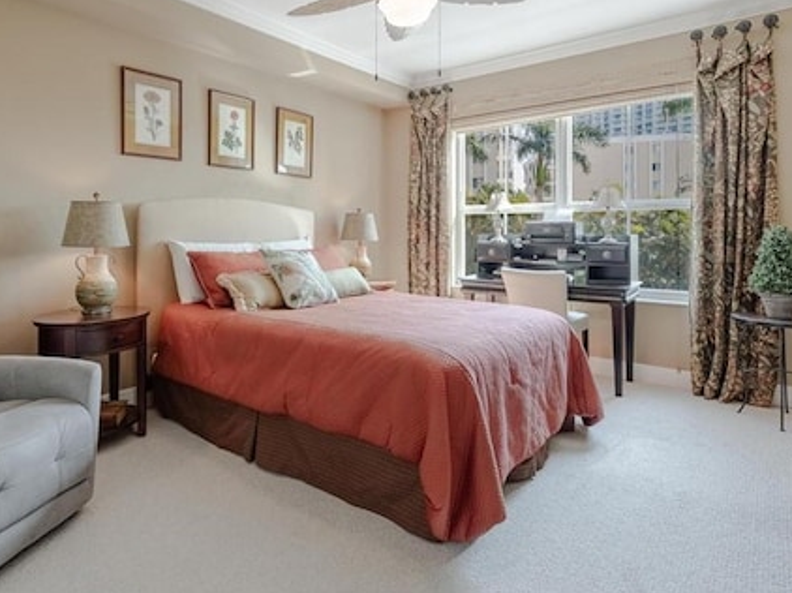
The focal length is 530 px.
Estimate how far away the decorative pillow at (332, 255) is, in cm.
396.4
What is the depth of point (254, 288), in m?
3.074
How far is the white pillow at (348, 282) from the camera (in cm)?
358.3
